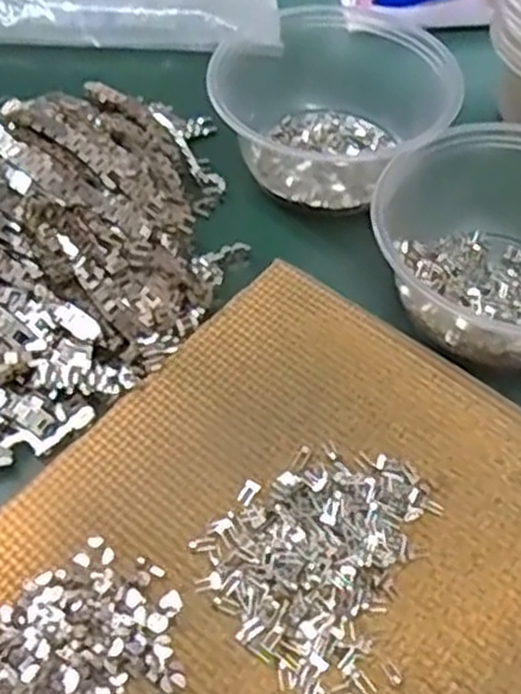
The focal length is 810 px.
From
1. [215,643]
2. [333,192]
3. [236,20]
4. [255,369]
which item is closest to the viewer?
[215,643]

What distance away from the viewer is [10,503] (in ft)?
1.131

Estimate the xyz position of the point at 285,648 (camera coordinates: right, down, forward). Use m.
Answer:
(0.010, 0.114, 0.310)

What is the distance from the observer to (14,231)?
375 millimetres

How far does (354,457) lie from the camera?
35.9 cm

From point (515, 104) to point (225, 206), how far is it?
186 millimetres

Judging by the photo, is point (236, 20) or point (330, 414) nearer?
point (330, 414)

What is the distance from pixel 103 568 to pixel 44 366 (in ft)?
0.321

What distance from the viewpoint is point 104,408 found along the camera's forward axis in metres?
0.375

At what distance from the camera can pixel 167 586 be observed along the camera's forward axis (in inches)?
12.73

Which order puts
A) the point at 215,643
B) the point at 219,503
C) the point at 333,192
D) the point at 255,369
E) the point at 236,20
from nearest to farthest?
the point at 215,643, the point at 219,503, the point at 255,369, the point at 333,192, the point at 236,20

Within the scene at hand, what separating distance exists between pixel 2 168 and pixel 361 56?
0.962ft

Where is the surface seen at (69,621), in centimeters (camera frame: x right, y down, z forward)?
(-7.2, 10.4, 31.1)

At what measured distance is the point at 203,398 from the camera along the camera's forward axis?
37.8 centimetres

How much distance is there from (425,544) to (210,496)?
0.092 meters

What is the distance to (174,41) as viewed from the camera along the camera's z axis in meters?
0.552

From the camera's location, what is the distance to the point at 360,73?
1.900ft

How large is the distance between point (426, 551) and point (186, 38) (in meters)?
0.384

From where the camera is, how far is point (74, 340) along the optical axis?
0.377m

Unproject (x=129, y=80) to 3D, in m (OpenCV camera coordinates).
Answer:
(-0.088, -0.179, 0.545)

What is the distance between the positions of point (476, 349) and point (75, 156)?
0.215 m

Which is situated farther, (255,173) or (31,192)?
(255,173)

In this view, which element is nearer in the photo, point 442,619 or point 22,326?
point 442,619
